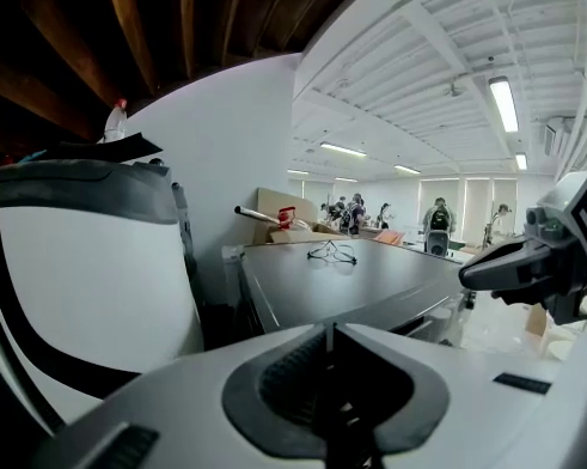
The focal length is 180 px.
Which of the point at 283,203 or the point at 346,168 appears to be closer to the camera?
the point at 283,203

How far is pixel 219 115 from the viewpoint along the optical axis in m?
1.263

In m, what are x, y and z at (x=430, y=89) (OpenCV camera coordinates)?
(1.519, -1.769, 1.376)

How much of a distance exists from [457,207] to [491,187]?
1260 millimetres

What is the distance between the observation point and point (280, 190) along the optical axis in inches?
63.79

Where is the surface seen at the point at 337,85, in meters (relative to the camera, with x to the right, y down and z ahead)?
(0.496, -1.985, 1.934)

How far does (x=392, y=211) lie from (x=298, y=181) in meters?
3.143

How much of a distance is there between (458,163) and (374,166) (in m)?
2.512

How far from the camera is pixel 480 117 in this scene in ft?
5.026

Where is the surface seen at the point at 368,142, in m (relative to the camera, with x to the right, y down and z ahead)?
(1.675, -2.163, 3.656)

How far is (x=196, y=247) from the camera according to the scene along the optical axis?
1402mm

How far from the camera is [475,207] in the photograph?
11.742ft

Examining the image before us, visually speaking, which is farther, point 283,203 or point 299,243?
point 283,203

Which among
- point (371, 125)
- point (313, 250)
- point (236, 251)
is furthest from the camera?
point (371, 125)

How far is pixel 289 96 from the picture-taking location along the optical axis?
147.8cm

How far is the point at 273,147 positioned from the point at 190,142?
672mm

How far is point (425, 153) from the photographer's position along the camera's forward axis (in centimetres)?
355.1

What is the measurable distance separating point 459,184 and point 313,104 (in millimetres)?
4951

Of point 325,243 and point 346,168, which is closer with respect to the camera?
point 325,243

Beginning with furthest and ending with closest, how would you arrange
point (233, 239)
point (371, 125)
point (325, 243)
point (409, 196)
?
point (409, 196), point (371, 125), point (233, 239), point (325, 243)

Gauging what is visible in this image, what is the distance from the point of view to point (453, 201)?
4002mm

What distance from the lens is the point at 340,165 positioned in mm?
5167

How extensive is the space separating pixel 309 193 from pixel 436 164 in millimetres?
3976
